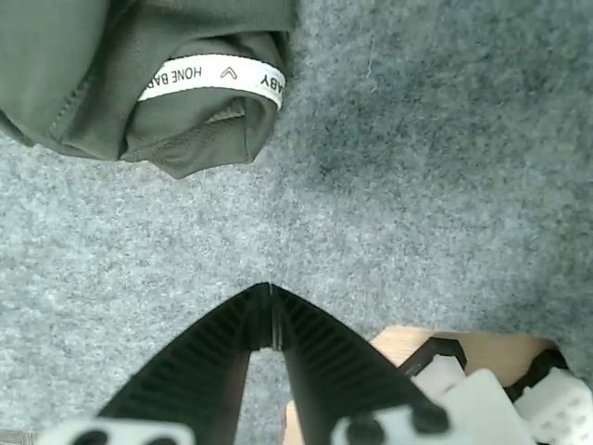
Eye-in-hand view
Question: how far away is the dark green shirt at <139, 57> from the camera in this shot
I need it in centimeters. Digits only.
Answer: 13.4

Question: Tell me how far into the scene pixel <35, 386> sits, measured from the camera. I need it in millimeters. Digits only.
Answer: 208

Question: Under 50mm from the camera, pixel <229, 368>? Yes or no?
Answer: no

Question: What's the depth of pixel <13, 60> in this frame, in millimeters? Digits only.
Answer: 116

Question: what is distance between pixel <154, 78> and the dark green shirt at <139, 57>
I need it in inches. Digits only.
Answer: 0.3

